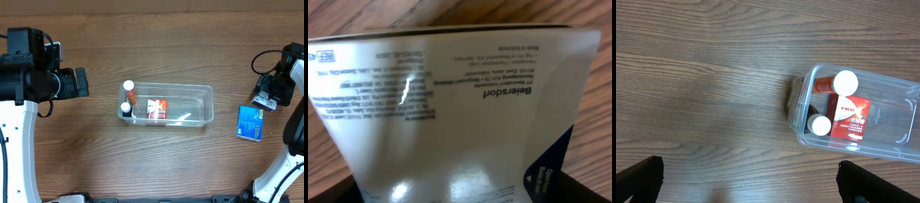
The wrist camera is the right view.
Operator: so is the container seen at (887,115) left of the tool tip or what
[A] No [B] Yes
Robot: A
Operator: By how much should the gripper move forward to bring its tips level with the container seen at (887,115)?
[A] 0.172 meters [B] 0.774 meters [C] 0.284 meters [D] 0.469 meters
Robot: C
